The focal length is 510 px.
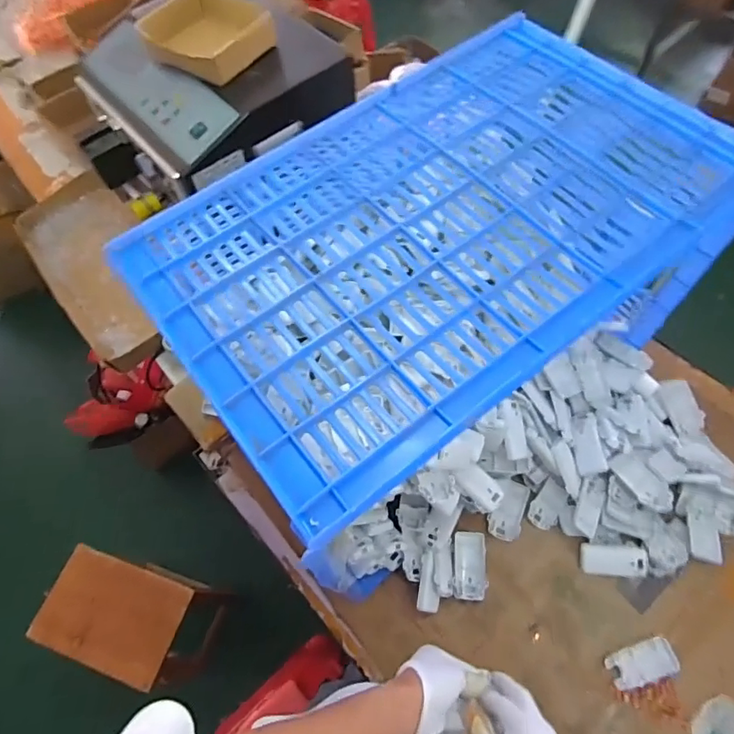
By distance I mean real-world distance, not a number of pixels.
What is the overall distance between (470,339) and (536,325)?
6.2 cm

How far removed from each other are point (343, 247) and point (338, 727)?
0.459m

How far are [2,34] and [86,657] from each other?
1.610m

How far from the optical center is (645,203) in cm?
53.4

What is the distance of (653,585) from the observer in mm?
732

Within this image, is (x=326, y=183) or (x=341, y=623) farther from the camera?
(x=341, y=623)

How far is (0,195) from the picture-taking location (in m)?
1.688

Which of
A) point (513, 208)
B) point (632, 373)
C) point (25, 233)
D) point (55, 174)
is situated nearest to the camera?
point (513, 208)

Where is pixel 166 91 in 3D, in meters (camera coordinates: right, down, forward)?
(-0.364, -0.500, 0.922)

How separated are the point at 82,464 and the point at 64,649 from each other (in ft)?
3.572

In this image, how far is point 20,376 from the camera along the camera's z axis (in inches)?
75.25

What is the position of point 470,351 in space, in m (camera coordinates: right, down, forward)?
(0.097, -0.015, 0.472)

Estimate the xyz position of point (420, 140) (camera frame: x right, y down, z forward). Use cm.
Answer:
(6.5, -27.5, 61.7)

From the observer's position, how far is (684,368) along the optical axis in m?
0.892

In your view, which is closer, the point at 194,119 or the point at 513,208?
the point at 513,208

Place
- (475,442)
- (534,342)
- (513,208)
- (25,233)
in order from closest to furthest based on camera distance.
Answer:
(534,342) → (513,208) → (475,442) → (25,233)

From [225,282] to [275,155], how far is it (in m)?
0.206

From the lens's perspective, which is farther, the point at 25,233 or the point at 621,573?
the point at 25,233

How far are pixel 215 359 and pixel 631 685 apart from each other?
0.689 meters

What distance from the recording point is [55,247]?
3.607 feet

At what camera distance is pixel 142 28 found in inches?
35.74

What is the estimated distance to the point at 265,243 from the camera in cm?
54.4

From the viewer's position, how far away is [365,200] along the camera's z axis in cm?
56.7
